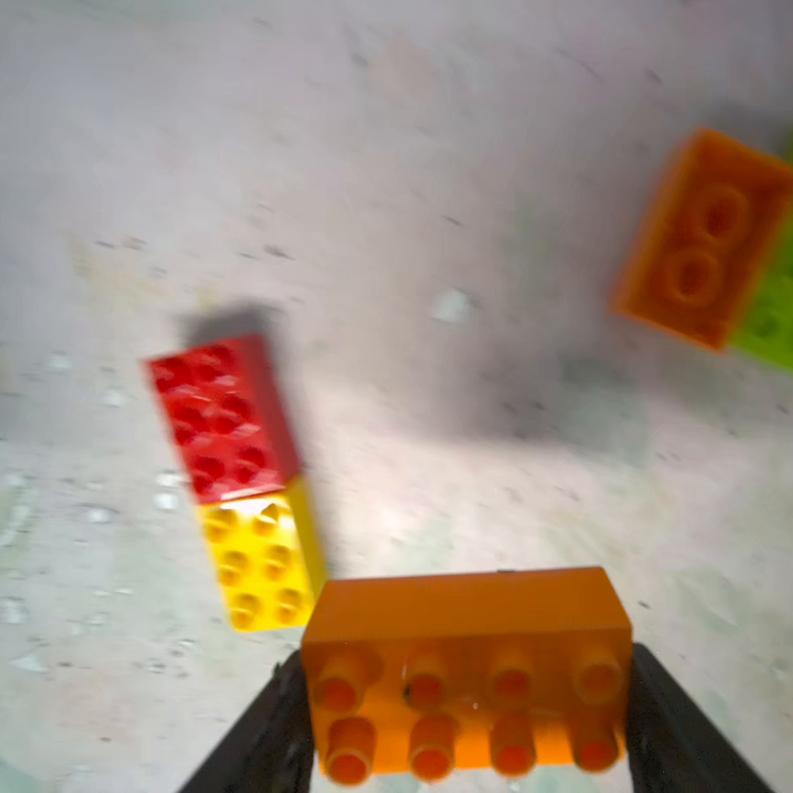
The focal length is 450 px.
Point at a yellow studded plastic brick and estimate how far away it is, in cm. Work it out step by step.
Position in the image: (260, 532)
Endpoints: (251, 498), (288, 626)
Apparent size = sqrt((288 - 251)^2 + (626 - 498)^2) = 133 px
Physical size ≈ 4.8 cm
Depth = focal length * physical size / apparent size = 450 * 4.8 / 133 = 16.2 cm
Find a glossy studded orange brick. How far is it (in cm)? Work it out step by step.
Position in the image: (462, 670)
Endpoints: (308, 685), (629, 668)
Apparent size = sqrt((629 - 308)^2 + (685 - 668)^2) = 321 px
Physical size ≈ 5.8 cm
Depth = focal length * physical size / apparent size = 450 * 5.8 / 321 = 8.1 cm
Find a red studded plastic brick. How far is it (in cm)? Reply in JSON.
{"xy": [216, 384], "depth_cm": 14.0}
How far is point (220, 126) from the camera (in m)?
0.150
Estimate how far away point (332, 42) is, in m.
0.142
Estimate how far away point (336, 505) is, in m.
0.174
